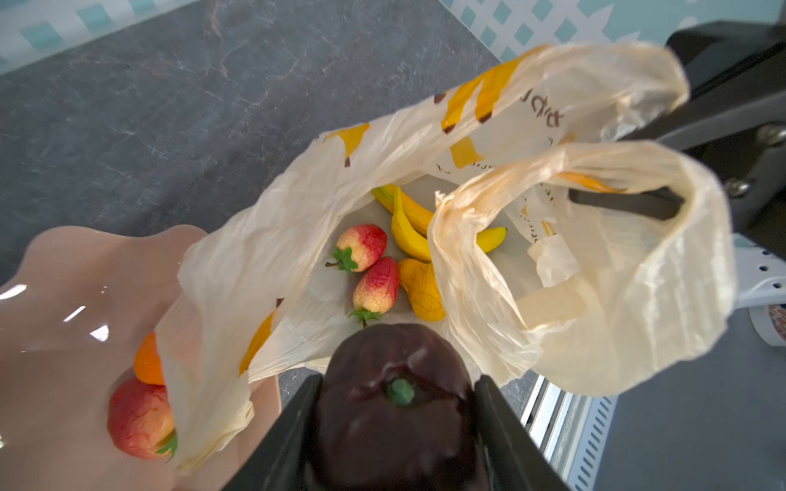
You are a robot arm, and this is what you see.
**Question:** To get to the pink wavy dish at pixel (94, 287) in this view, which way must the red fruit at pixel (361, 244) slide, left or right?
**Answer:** Left

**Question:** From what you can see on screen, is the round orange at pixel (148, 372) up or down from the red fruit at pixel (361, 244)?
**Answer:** Down

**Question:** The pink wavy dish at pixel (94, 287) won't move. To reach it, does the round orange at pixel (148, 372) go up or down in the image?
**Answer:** Up

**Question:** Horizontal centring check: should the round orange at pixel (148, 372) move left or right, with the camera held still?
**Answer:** Right

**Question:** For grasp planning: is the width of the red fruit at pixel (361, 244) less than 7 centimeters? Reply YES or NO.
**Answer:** YES

